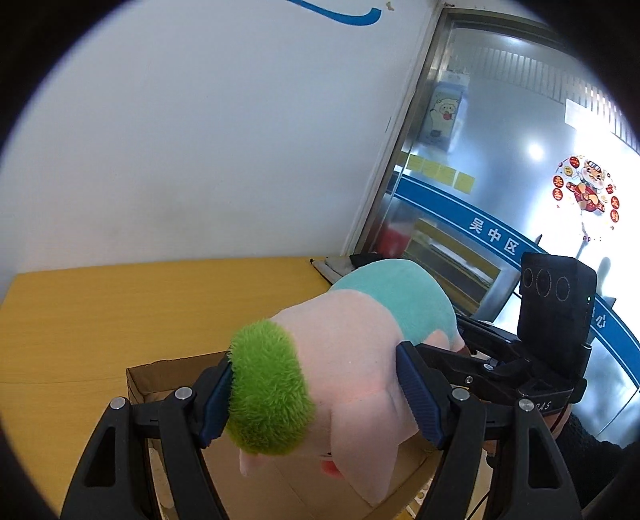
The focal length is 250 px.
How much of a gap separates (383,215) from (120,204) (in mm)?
1025

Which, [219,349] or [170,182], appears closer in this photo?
[219,349]

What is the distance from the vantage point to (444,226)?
0.88 m

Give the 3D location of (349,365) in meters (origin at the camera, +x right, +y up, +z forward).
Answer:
(0.011, -0.037, 0.098)

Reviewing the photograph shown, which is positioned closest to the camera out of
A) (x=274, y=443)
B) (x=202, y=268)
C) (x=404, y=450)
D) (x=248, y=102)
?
(x=274, y=443)

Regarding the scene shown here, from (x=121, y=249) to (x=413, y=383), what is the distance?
76.1 centimetres

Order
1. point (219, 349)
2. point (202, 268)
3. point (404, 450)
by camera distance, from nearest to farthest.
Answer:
point (404, 450) → point (219, 349) → point (202, 268)

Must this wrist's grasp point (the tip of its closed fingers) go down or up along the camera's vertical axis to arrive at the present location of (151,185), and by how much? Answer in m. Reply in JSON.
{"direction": "up", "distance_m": 0.276}

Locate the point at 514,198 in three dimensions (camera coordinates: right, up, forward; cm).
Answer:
(68.3, 27.8, 64.1)

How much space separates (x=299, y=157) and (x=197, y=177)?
33.2 cm

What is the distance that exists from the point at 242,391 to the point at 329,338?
44 mm

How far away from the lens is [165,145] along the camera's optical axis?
0.47 metres

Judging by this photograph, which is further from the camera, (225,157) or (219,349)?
(225,157)

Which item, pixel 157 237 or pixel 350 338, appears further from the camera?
pixel 157 237

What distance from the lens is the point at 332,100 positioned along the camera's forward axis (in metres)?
0.66

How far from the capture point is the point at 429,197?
0.91m

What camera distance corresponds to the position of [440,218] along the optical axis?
88.4 cm

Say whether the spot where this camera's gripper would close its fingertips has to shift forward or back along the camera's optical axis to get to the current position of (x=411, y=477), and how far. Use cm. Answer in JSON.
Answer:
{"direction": "forward", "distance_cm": 17.3}

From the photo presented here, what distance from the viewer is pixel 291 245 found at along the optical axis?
0.92 meters

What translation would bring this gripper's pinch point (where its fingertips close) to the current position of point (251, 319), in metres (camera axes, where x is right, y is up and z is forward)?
(-0.165, -0.067, 0.426)

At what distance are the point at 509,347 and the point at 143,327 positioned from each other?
584 mm

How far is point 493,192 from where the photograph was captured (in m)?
0.70

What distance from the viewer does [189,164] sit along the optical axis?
53.8 centimetres

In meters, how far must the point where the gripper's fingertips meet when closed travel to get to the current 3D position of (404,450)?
0.40

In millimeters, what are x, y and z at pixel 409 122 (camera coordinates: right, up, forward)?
(382, 676, 874)

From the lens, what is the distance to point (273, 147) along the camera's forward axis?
25.86 inches

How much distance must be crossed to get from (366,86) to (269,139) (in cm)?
43.3
